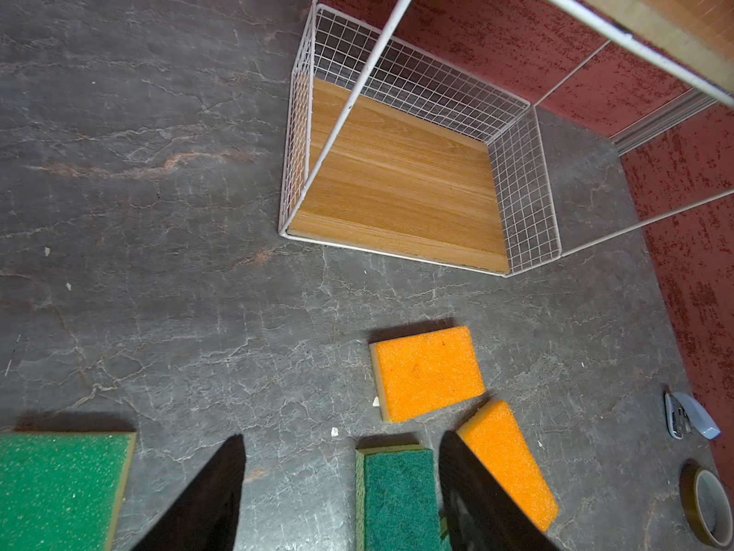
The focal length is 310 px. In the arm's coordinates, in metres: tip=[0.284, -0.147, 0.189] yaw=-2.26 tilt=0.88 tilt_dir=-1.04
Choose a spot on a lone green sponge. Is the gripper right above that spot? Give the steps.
Lone green sponge: pixel (47, 487)
Where the gripper would land: (253, 416)
Error right in the picture ≈ -0.117 m
Error up in the picture ≈ -0.032 m
Picture right, in the arm's axes = (cos(yaw), sin(yaw)) = (cos(-2.26), sin(-2.26)) = (-0.636, -0.772)
Picture up, in the arm's axes = (-sin(yaw), cos(yaw)) = (0.772, -0.636)
Move = error right · picture right + error up · picture up = -0.117 · (-0.636, -0.772) + (-0.032) · (0.772, -0.636) = (0.050, 0.111) m
New position = tip + move = (0.284, -0.147) + (0.050, 0.111) = (0.334, -0.036) m
Distance to move = √(0.050² + 0.111²) = 0.122 m
Lined up (within 0.02 m)? 0.122 ≥ 0.02, so no
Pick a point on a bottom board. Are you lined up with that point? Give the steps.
Bottom board: pixel (396, 191)
Where the gripper would land: (253, 416)
Error right in the picture ≈ 0.141 m
Error up in the picture ≈ 0.222 m
Picture right, in the arm's axes = (cos(yaw), sin(yaw)) = (cos(-2.26), sin(-2.26)) = (-0.636, -0.772)
Picture up, in the arm's axes = (-sin(yaw), cos(yaw)) = (0.772, -0.636)
Move = error right · picture right + error up · picture up = 0.141 · (-0.636, -0.772) + 0.222 · (0.772, -0.636) = (0.082, -0.250) m
New position = tip + move = (0.284, -0.147) + (0.082, -0.250) = (0.366, -0.397) m
Distance to move = √(0.082² + (-0.250)²) = 0.263 m
Lined up (within 0.02 m)? 0.263 ≥ 0.02, so no
